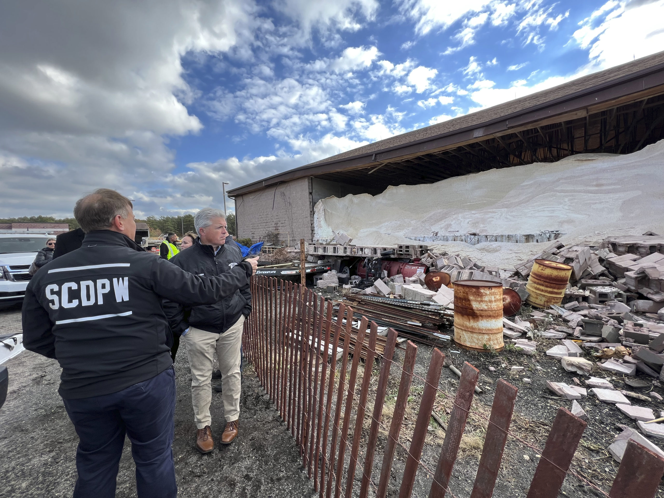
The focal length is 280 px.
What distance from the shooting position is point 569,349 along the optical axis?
3977 mm

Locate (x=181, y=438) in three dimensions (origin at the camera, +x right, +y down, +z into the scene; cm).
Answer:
(-140, 176, 259)

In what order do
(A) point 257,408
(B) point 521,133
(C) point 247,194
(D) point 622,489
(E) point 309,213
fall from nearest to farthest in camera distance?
(D) point 622,489 → (A) point 257,408 → (B) point 521,133 → (E) point 309,213 → (C) point 247,194

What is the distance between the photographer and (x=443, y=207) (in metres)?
10.9

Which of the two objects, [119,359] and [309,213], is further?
[309,213]

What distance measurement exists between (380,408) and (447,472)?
40 cm

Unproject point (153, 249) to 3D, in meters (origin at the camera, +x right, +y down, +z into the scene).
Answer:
(-8.60, 0.04, 13.42)

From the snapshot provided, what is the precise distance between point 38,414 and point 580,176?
1223cm

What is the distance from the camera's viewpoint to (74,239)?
2.55 meters

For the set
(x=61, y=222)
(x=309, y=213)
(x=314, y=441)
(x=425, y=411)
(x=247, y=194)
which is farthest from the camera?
(x=61, y=222)

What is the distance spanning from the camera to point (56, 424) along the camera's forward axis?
2828 millimetres

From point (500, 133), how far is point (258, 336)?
8.56 m

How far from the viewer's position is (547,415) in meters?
2.80

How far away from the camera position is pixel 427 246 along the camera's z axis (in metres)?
9.21

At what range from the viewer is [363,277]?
32.0 feet

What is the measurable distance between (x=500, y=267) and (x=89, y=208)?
28.7 ft

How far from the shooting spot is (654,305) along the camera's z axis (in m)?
5.00

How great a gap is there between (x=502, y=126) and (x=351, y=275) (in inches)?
256

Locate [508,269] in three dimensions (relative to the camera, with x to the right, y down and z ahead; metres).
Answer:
(4.77, 0.55, 7.54)

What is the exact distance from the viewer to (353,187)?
49.1 feet

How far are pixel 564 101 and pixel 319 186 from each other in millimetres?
9211
